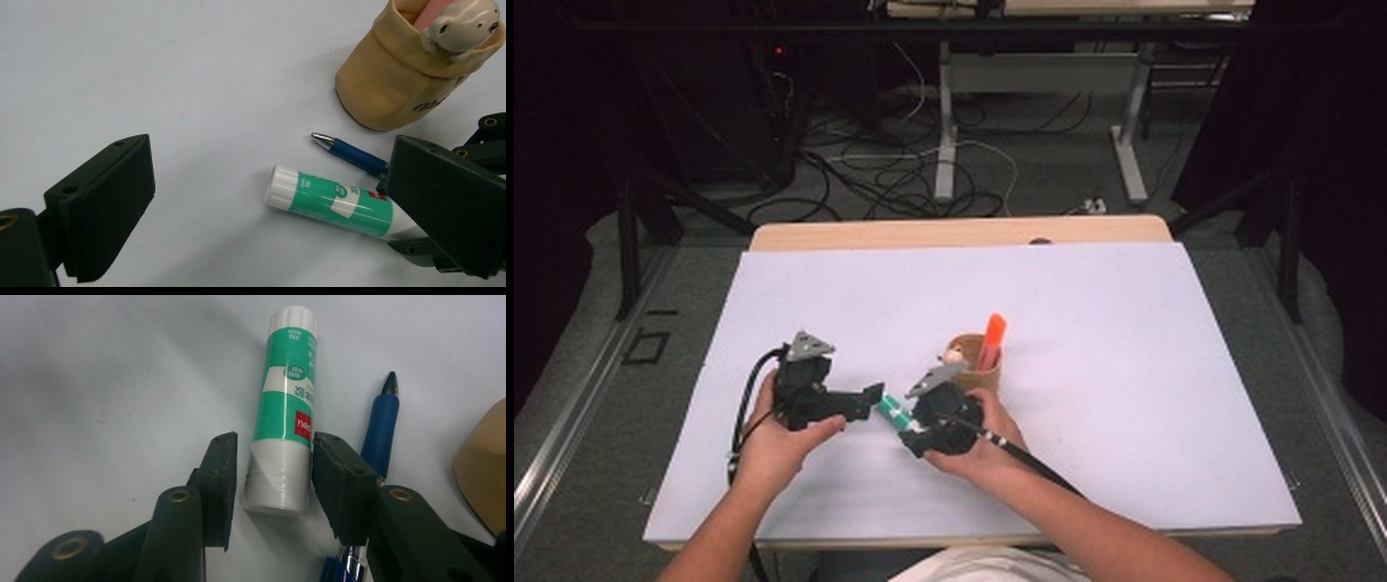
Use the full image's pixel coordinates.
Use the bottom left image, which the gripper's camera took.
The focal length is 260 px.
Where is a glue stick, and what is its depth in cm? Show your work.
Position in the image: (285, 408)
Edges: (259, 406), (313, 415)
Span in pixels = sqrt((313 - 259)^2 + (415 - 406)^2) = 55 px
Physical span ≈ 2.3 cm
Distance from the camera = focal length * physical span / span in pixels = 260 * 2.3 / 55 = 10.9 cm
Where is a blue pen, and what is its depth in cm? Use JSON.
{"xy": [377, 430], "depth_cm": 11.1}
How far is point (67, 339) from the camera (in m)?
0.17
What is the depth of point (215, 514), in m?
0.07
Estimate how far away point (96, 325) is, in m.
0.17
